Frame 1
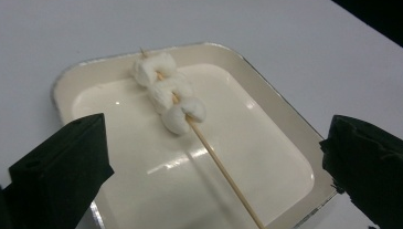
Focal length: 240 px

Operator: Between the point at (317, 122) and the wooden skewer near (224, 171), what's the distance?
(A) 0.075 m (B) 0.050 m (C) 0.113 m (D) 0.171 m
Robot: C
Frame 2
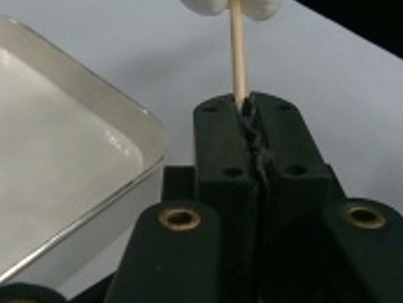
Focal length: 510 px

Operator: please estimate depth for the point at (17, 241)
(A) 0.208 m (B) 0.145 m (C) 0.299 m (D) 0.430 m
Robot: A
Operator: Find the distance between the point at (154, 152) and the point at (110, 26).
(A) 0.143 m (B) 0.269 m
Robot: A
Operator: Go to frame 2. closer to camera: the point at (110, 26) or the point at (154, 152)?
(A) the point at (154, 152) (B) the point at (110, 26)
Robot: A
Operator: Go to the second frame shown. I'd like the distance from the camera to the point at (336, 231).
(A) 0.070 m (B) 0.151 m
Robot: A
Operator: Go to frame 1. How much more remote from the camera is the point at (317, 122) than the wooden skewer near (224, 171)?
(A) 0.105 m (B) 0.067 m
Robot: B
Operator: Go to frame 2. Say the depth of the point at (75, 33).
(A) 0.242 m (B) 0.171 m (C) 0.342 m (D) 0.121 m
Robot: C
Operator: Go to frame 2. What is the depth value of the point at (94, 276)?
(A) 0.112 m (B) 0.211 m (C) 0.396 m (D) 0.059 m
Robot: B
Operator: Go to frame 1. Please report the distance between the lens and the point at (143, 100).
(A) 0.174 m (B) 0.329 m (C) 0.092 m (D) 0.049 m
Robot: A
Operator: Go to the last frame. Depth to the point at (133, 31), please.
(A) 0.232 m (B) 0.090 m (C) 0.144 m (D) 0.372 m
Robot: D
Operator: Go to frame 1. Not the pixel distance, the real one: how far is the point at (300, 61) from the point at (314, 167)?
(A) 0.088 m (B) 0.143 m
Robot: B
